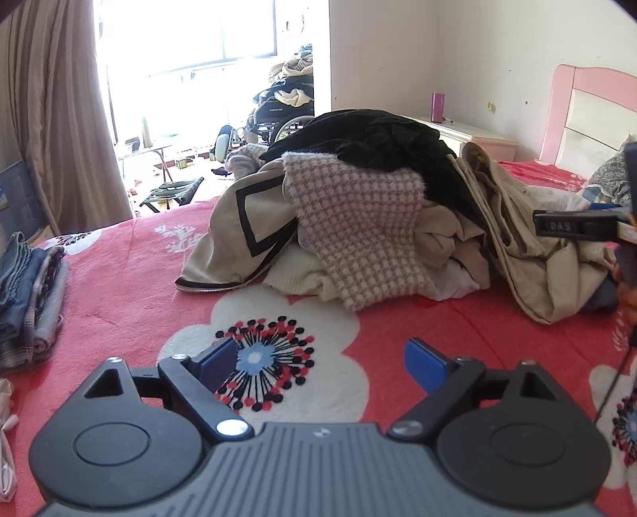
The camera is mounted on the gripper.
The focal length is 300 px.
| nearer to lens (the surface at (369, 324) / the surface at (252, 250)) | the surface at (369, 324) |
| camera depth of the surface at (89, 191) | 48.2 inches |
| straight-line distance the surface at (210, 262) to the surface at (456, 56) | 78.0 inches |
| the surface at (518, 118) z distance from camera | 46.6 inches |
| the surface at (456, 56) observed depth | 56.9 inches |
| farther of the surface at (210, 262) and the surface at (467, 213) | the surface at (210, 262) |
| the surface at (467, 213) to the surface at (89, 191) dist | 67.0 inches |
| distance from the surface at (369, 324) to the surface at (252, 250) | 6.8 inches |
